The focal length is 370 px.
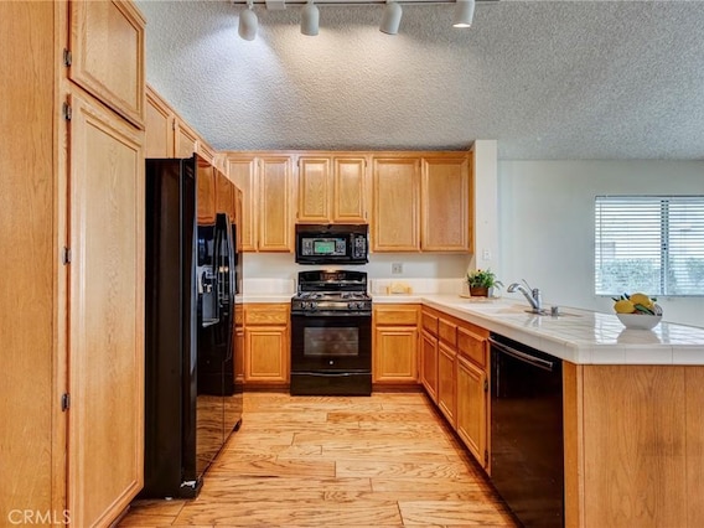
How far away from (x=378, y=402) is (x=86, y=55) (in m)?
3.10

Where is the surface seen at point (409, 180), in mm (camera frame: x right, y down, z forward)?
(603, -875, 3918)

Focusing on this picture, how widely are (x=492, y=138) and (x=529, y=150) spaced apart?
0.64 meters

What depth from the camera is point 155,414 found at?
190cm

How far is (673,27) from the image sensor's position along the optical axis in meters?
2.57

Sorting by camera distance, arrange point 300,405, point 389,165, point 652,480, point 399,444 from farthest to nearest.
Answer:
point 389,165 > point 300,405 > point 399,444 > point 652,480

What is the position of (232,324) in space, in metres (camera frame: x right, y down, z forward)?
(-0.79, 0.40, 2.46)

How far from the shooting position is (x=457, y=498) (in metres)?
1.93

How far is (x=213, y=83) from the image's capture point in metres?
2.95

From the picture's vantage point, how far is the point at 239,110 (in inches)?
128

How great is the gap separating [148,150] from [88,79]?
106cm

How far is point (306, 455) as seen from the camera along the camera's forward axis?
2365 millimetres

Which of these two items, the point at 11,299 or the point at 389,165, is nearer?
the point at 11,299

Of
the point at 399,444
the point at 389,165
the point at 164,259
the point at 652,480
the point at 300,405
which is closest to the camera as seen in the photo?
the point at 652,480

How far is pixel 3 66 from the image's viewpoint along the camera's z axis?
126 cm

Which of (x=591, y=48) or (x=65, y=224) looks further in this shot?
(x=591, y=48)

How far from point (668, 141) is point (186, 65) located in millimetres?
4763

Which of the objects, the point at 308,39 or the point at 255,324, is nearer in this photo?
the point at 308,39

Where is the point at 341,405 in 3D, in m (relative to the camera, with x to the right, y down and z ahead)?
(-0.09, 1.25, 3.28)

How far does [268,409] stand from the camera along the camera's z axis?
3.18 meters

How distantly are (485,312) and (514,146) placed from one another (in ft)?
8.30

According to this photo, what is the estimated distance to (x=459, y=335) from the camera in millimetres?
2466

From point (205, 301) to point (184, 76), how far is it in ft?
6.18
